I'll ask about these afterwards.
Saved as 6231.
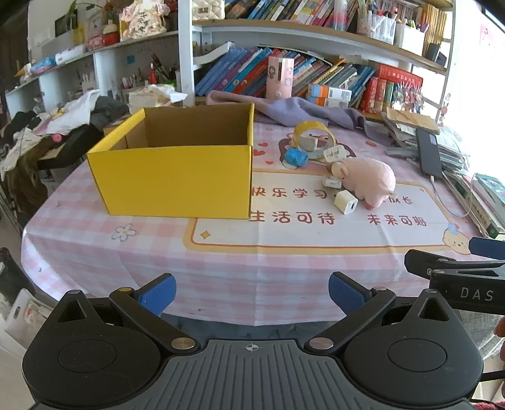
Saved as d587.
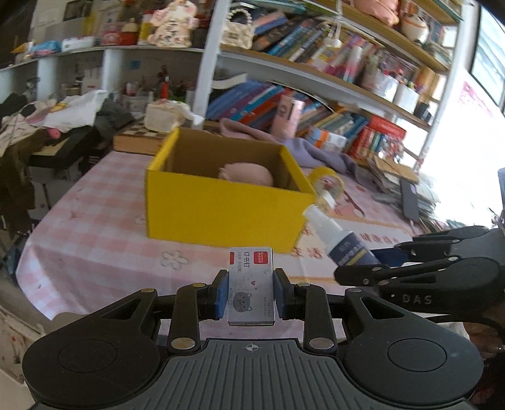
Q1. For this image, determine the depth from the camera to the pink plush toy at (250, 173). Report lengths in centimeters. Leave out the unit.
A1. 45.5

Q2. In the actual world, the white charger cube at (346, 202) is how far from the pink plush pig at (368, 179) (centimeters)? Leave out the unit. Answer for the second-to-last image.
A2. 6.0

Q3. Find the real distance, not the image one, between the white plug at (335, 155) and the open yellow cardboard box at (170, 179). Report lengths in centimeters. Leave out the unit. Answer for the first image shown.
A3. 30.9

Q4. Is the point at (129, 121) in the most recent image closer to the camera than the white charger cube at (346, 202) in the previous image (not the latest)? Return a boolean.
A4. False

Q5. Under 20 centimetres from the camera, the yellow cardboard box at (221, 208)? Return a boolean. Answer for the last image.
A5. False

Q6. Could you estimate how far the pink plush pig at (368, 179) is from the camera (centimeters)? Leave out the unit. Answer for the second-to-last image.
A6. 36.0

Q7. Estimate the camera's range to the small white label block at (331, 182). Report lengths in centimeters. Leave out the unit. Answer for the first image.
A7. 38.4

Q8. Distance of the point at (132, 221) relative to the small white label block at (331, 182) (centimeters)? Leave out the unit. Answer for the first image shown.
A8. 33.5

